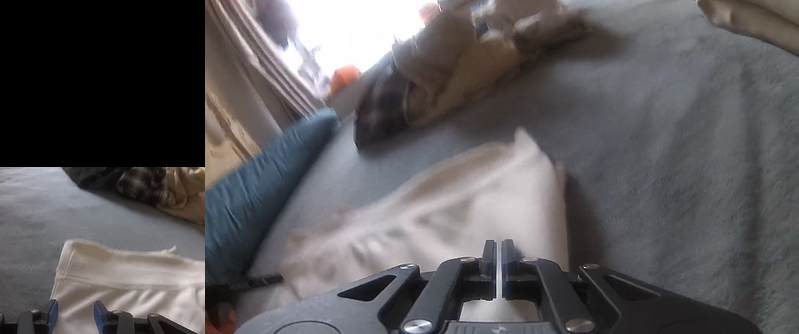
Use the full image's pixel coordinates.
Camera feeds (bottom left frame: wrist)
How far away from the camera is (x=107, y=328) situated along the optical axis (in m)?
0.098

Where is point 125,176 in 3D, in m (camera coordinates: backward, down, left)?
(-0.399, -0.184, -0.062)

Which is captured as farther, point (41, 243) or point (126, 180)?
point (126, 180)

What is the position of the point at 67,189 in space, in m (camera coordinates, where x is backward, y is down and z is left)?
(-0.417, -0.158, 0.086)

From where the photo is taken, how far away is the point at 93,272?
20.1cm

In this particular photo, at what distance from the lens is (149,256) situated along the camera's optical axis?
0.247 meters

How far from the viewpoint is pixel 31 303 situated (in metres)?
0.168

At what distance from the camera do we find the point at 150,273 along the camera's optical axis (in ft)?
0.743

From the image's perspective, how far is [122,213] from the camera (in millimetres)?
367

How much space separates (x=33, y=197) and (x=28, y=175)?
194 millimetres

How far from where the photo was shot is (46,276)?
0.200 m

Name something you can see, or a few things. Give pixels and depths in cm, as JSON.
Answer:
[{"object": "white garment", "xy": [154, 296], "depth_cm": 19.8}]

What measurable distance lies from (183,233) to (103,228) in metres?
0.205

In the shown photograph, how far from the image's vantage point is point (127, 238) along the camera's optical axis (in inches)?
11.74

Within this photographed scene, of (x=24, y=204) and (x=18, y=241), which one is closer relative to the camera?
(x=18, y=241)

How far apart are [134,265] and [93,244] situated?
0.206 feet

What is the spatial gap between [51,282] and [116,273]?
0.080m
